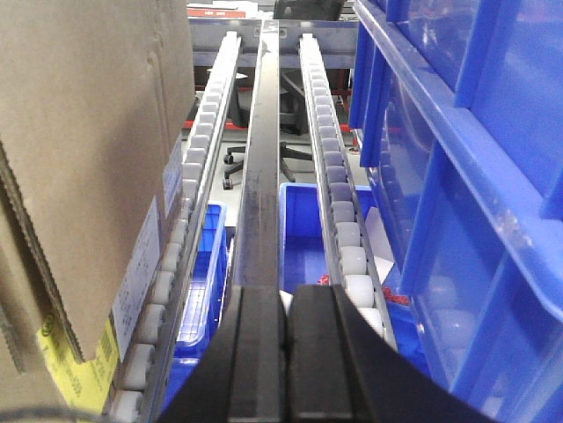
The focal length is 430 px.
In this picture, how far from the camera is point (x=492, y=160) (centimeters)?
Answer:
Approx. 19.1 centimeters.
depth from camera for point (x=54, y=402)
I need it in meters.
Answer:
Approx. 0.202 meters.
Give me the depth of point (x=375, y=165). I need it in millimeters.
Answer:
Approx. 523 millimeters.
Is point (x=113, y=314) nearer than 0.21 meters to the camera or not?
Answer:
No.
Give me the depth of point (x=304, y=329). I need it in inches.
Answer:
Approx. 3.6 inches.
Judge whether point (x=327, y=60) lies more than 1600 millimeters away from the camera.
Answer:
No.
